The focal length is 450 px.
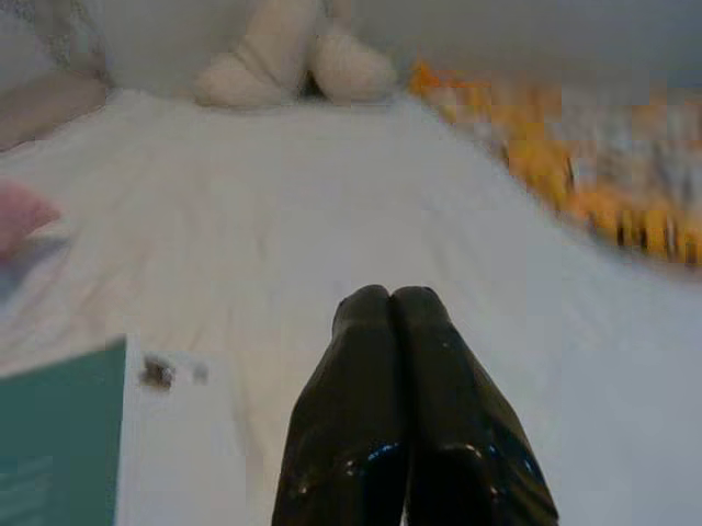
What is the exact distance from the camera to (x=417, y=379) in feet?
0.22

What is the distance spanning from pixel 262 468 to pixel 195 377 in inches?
3.32

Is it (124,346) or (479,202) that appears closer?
(124,346)

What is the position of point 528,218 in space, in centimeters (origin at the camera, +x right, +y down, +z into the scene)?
(21.6, -6.1, 56.7)

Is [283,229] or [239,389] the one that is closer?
[239,389]

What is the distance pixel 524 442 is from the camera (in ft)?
0.22

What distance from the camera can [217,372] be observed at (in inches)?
12.27

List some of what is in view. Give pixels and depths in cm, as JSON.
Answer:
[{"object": "white margin", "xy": [179, 452], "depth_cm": 25.6}]

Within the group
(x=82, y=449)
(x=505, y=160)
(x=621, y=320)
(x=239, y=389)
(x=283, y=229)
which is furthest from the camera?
(x=505, y=160)

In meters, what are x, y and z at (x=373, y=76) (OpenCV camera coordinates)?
(0.040, -0.450, 1.056)

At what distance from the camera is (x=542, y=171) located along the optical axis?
0.67m

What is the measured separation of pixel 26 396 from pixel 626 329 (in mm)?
448

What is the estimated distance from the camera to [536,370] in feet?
1.11

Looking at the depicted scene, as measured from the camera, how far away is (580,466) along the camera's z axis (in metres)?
0.27

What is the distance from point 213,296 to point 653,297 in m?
0.41

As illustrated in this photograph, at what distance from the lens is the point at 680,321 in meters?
0.40

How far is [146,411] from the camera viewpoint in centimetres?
27.0

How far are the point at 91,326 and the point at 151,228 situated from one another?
184 millimetres
